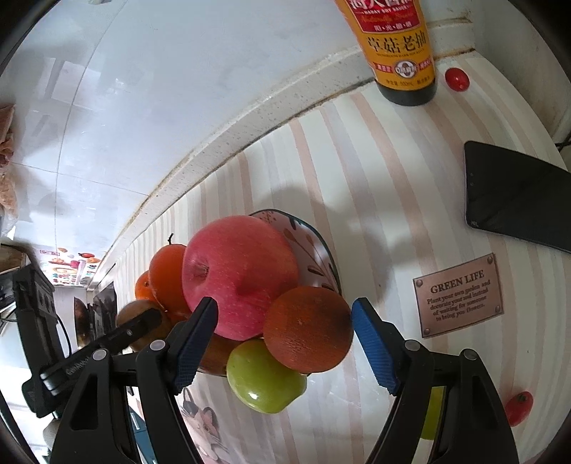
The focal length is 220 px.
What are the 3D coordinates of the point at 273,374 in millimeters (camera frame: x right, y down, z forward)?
(-8, 83, 123)

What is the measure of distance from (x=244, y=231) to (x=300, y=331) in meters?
0.077

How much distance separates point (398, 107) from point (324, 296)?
0.185 metres

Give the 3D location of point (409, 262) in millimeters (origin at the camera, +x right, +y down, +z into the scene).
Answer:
(94, 15, 150)

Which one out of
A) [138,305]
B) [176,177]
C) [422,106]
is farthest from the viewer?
[176,177]

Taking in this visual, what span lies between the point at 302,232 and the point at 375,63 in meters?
0.158

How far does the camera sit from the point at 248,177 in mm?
255

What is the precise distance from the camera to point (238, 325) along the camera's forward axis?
0.141m

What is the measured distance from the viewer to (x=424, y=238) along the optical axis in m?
0.145

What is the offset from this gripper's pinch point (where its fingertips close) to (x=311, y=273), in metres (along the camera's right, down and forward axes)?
(0.020, -0.011, 0.052)

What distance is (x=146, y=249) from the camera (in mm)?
411

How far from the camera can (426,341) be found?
13.2cm

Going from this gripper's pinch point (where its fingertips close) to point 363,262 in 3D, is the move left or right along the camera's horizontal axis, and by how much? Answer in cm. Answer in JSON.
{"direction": "right", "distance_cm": 6.1}

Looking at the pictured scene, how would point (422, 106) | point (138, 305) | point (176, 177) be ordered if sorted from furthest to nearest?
1. point (176, 177)
2. point (138, 305)
3. point (422, 106)

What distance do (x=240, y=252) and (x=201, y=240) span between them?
0.109 feet

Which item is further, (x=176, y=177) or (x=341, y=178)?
(x=176, y=177)

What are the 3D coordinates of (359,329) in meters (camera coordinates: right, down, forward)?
(0.037, 0.043, 0.100)

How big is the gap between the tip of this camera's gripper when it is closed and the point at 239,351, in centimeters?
5.3

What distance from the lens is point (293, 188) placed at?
217 mm

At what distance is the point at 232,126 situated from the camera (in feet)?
0.762

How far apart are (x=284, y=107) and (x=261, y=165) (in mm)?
73

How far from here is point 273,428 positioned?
0.189m

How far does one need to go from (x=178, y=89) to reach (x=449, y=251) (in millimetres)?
286

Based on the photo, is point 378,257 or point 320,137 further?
point 320,137

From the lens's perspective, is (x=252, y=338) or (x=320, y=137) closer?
(x=252, y=338)

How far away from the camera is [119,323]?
0.516 feet

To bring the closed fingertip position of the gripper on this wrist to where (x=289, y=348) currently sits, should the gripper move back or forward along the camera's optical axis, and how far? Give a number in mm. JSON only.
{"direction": "back", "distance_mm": 20}
